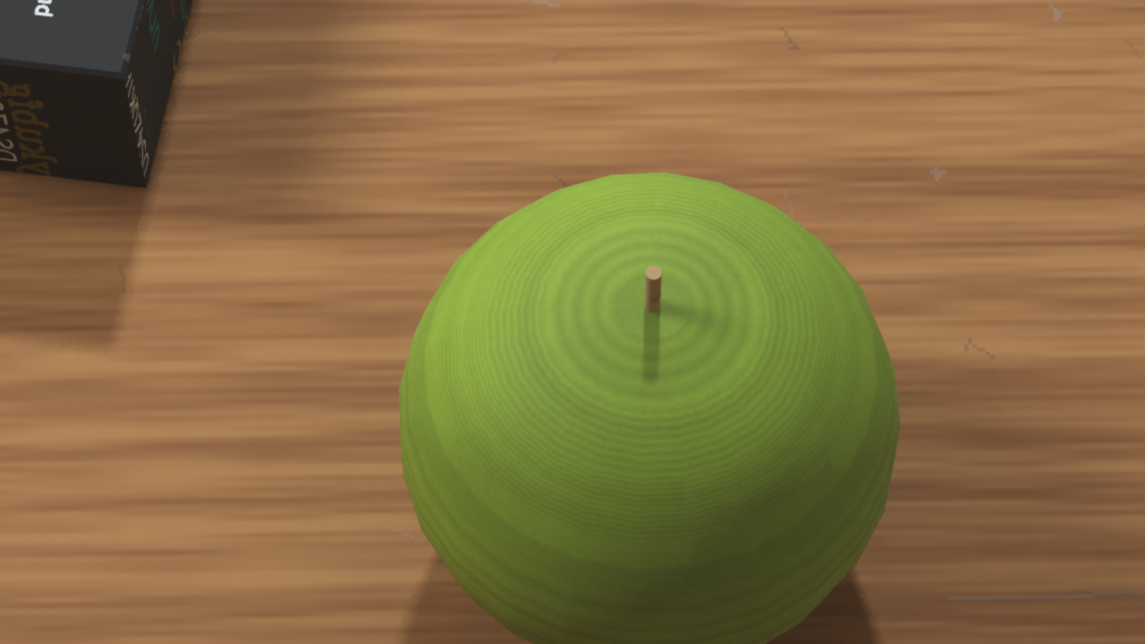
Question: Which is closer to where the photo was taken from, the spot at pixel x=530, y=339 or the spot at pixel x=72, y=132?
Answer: the spot at pixel x=530, y=339

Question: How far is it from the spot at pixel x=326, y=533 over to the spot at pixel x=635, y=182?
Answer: ~3.6 inches

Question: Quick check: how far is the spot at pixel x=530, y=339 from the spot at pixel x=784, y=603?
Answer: ~2.4 inches

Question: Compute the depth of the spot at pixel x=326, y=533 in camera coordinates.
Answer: ~24.4 inches

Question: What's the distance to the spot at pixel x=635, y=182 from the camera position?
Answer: ~22.7 inches

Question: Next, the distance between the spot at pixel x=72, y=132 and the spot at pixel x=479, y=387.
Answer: ~4.8 inches

